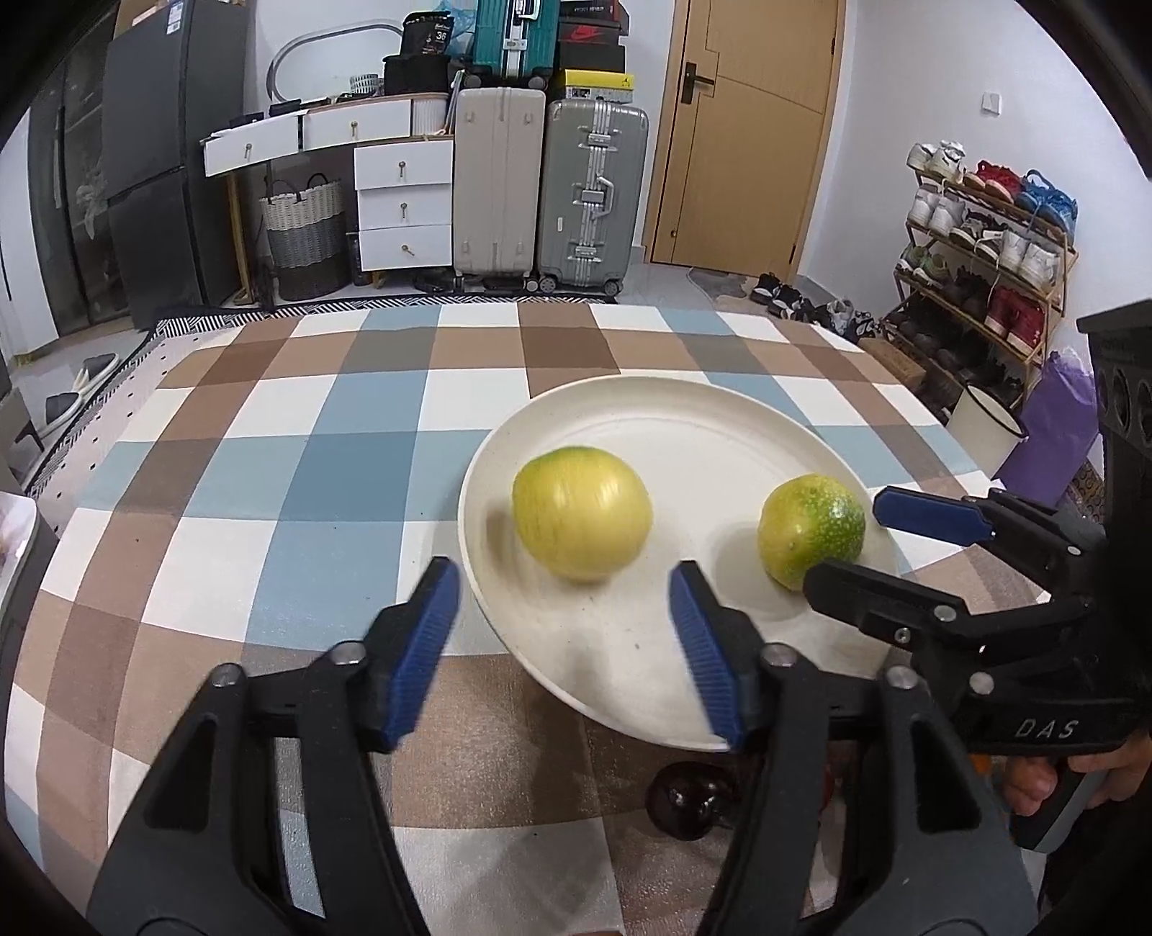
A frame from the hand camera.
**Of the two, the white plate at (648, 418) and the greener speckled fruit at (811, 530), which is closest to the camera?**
The greener speckled fruit.

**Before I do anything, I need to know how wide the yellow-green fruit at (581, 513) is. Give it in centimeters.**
4.5 cm.

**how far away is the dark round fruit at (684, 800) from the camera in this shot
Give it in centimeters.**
9.2 cm.

